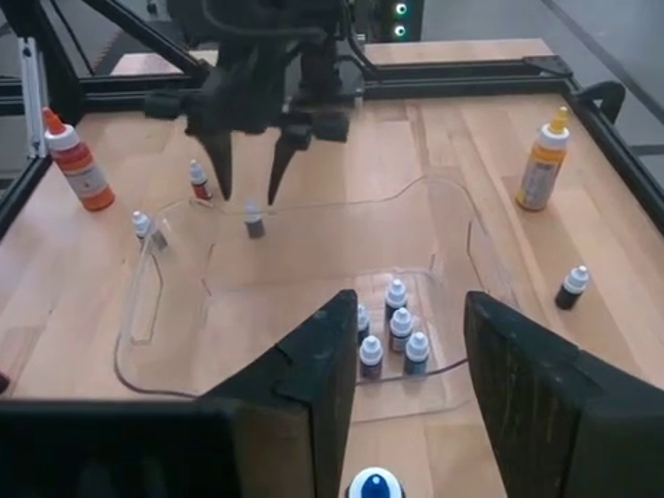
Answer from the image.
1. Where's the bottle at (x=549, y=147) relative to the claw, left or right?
right
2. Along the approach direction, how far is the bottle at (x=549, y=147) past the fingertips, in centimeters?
36.5
